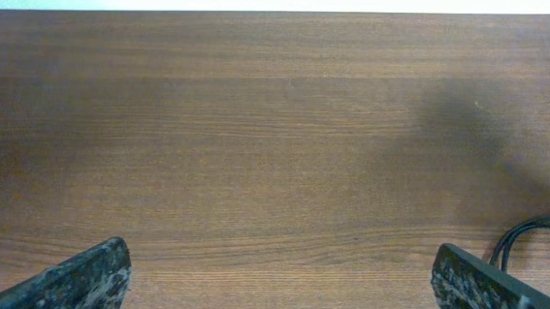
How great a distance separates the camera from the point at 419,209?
0.401 metres

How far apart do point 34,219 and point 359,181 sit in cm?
41.4

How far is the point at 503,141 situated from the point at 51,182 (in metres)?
0.628

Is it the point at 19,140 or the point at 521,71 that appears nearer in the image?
the point at 19,140

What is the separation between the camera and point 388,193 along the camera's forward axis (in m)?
0.411

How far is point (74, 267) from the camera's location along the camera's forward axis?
0.244 ft

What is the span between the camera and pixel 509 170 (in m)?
0.422

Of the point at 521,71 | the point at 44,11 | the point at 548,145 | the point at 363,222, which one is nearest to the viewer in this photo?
the point at 363,222

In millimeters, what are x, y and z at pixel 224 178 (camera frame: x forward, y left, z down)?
(422, 66, 32)

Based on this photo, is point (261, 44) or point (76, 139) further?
point (261, 44)

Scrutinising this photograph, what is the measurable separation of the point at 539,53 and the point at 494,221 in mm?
329

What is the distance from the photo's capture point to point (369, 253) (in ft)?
1.245

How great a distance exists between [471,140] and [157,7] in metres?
0.556

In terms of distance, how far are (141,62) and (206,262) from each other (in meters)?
0.331

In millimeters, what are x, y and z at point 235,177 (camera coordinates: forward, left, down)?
(422, 52, 31)

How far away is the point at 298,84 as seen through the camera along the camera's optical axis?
486 mm

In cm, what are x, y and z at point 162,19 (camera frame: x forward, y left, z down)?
(54.5, 19.4, -23.4)

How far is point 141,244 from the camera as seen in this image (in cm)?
38.8

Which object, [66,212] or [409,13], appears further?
[409,13]

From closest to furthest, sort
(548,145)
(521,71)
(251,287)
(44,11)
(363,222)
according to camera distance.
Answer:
1. (251,287)
2. (363,222)
3. (548,145)
4. (521,71)
5. (44,11)

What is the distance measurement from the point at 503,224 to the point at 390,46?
0.317m

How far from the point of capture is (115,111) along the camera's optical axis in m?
0.468

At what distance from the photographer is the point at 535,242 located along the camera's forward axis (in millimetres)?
381
